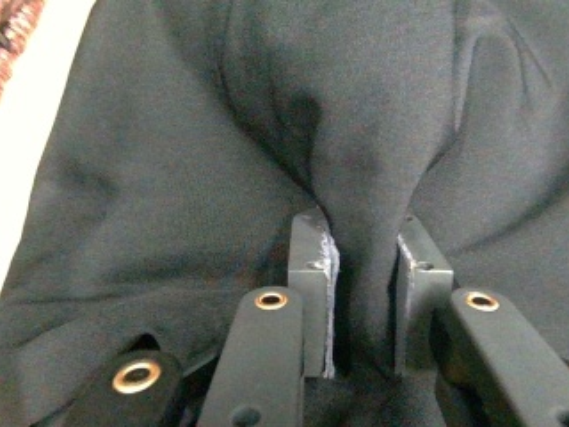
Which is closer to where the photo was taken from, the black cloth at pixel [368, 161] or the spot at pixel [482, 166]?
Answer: The black cloth at pixel [368, 161]
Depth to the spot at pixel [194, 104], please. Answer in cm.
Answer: 11.7 cm
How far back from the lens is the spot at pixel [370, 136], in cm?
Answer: 8.3 cm
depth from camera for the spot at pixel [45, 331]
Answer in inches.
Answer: 3.8 in
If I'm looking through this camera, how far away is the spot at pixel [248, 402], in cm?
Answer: 4.9 cm
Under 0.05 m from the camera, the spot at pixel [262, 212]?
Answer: No
